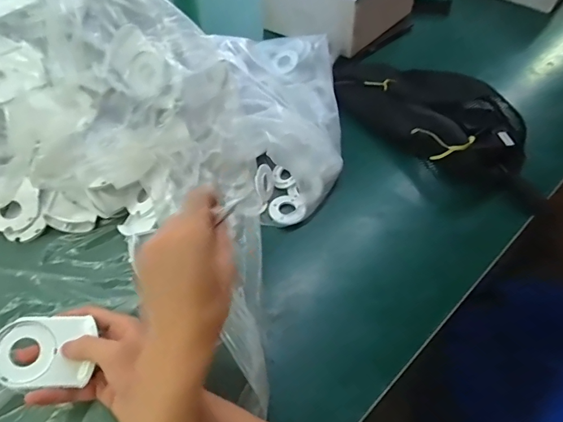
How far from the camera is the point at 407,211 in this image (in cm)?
51.8

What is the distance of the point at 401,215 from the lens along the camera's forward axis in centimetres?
51.5

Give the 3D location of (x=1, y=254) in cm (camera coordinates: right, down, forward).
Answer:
(-32.4, 5.1, 45.1)

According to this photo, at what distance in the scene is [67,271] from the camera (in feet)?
1.453

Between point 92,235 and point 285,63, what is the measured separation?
37.9cm

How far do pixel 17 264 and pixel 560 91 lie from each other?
78.4 cm

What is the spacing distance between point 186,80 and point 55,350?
1.142 ft

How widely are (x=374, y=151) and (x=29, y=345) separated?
1.511 ft

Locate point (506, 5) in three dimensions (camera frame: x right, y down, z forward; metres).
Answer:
(0.445, -0.408, 0.831)

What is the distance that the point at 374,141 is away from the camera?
0.577 metres

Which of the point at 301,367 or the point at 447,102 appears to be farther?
the point at 447,102

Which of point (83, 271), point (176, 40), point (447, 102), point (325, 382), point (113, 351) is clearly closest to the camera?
point (113, 351)

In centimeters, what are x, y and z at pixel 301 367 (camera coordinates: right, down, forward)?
(1.9, 15.2, 39.4)

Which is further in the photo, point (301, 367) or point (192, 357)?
point (301, 367)

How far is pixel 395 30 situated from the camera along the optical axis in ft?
2.499

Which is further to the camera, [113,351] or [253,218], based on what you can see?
[253,218]

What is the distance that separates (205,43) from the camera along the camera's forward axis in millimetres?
485

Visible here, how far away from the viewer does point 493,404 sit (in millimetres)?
958

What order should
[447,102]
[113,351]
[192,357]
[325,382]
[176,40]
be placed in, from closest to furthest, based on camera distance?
1. [192,357]
2. [113,351]
3. [325,382]
4. [176,40]
5. [447,102]

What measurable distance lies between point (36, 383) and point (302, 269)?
0.906ft

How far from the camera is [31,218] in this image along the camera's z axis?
1.534ft

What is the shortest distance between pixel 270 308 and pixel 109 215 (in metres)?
0.226

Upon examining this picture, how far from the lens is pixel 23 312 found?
40.6 centimetres
